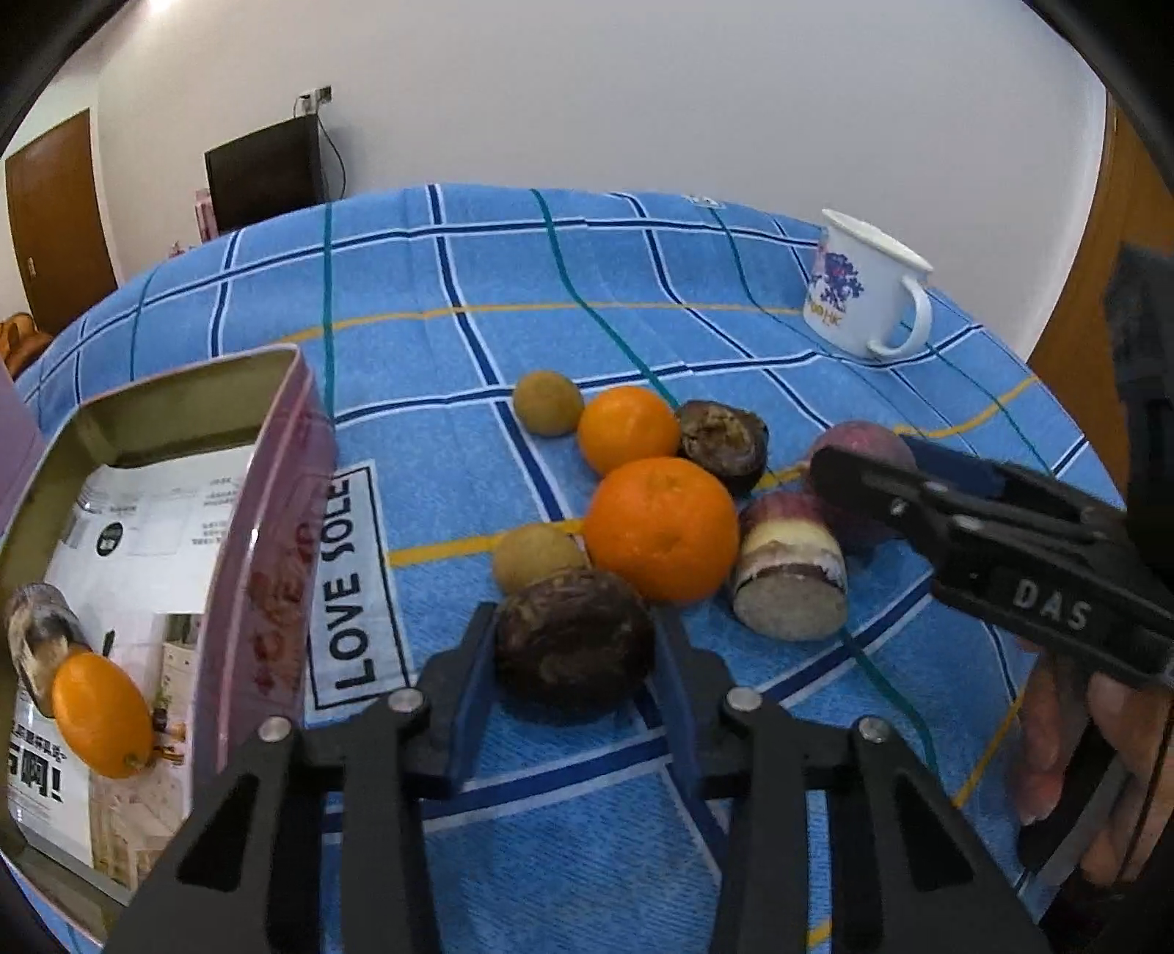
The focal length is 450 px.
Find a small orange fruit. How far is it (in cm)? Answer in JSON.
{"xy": [662, 521], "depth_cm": 11.7}
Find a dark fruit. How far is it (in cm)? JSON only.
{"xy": [572, 654], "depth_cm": 9.8}
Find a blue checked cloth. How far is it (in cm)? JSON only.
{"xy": [572, 842], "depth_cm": 8.8}
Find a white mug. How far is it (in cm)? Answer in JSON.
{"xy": [866, 276], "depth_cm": 23.8}
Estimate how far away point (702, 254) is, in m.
0.30
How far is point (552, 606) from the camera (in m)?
0.10
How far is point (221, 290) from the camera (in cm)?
20.1
